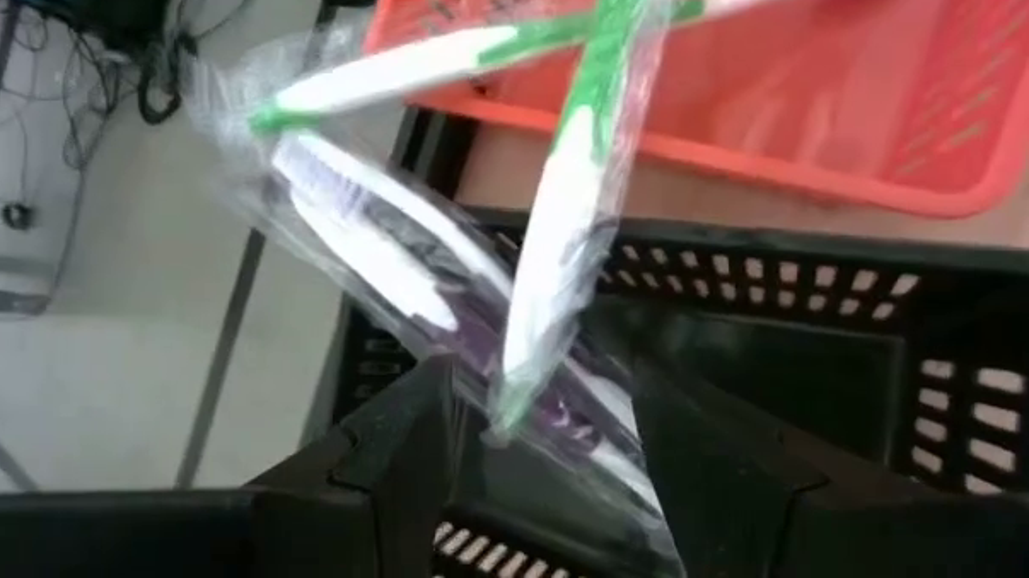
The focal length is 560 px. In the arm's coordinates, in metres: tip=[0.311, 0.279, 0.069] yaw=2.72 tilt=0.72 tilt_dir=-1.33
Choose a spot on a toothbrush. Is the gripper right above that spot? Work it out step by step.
Toothbrush: pixel (454, 57)
Where the gripper would land: (538, 373)
Gap right in the picture ≈ -0.018 m
Gap up in the picture ≈ 0.075 m
Picture right, in the arm's axes = (cos(yaw), sin(yaw)) = (cos(2.72), sin(2.72)) = (-0.912, 0.409)
Picture up, in the arm's axes = (-sin(yaw), cos(yaw)) = (-0.409, -0.912)
Move = gap right × picture right + gap up × picture up = -0.018 × (-0.912, 0.409) + 0.075 × (-0.409, -0.912) = (-0.014, -0.076) m
Target = tip + move = (0.311, 0.279) + (-0.014, -0.076) = (0.297, 0.203) m
Distance to move = √((-0.014)² + (-0.076)²) = 0.077 m
Lined up (within 0.02 m)? 0.077 ≥ 0.02, so no
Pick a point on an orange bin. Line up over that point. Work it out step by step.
Orange bin: pixel (842, 94)
Where the gripper would land: (538, 373)
Gap right in the picture ≈ 0.064 m
Gap up in the picture ≈ 0.075 m
Picture right, in the arm's axes = (cos(yaw), sin(yaw)) = (cos(2.72), sin(2.72)) = (-0.912, 0.409)
Picture up, in the arm's axes = (-sin(yaw), cos(yaw)) = (-0.409, -0.912)
Move = gap right × picture right + gap up × picture up = 0.064 × (-0.912, 0.409) + 0.075 × (-0.409, -0.912) = (-0.089, -0.042) m
Target = tip + move = (0.311, 0.279) + (-0.089, -0.042) = (0.222, 0.237) m
Distance to move = √((-0.089)² + (-0.042)²) = 0.098 m
Lined up before moving (within 0.02 m)? 0.098 ≥ 0.02, so no
